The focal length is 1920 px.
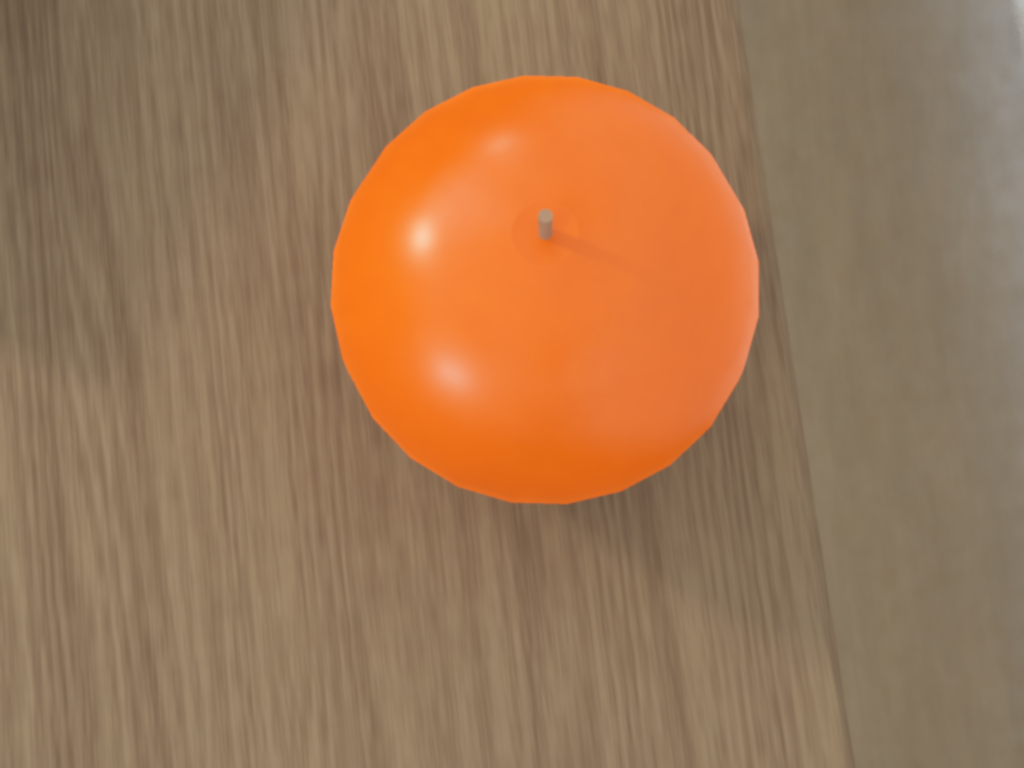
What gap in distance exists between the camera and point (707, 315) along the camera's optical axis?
347mm

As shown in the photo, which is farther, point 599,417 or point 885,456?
point 885,456

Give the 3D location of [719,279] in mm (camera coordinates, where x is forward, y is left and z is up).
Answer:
(349, -38, 19)

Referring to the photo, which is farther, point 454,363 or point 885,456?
point 885,456

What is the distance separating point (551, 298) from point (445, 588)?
0.089 metres

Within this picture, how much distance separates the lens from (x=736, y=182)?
1.377 ft

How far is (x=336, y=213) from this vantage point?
0.420 meters

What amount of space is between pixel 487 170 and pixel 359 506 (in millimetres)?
94

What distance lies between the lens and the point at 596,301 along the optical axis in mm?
337

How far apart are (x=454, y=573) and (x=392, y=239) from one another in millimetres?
86

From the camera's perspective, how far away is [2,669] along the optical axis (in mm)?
399

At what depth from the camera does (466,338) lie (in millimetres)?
339

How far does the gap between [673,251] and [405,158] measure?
5.3cm

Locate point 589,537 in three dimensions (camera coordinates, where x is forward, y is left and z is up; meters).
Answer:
(0.403, -0.016, -0.032)

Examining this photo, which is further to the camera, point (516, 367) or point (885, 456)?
point (885, 456)

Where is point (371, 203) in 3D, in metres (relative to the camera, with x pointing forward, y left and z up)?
(0.355, 0.026, 0.033)

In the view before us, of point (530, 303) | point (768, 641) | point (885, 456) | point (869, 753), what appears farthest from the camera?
point (869, 753)

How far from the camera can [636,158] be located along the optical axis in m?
0.346

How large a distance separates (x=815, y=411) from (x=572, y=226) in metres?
0.532

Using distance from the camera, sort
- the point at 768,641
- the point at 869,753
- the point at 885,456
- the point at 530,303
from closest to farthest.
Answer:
the point at 530,303, the point at 768,641, the point at 885,456, the point at 869,753

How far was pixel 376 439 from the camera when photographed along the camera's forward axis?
1.340ft

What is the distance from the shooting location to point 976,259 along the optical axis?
54.9 cm

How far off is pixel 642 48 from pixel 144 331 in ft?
0.414
